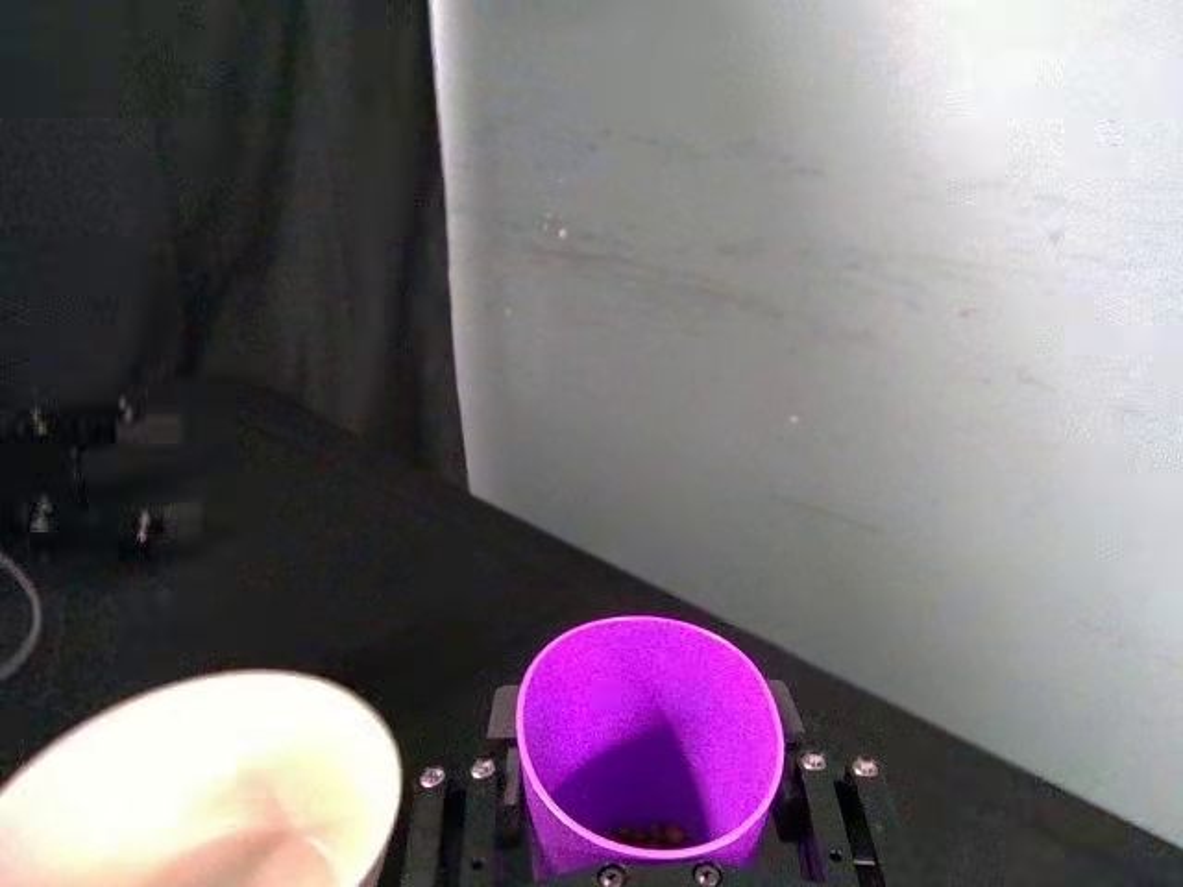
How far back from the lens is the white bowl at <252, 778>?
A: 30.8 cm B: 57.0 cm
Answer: A
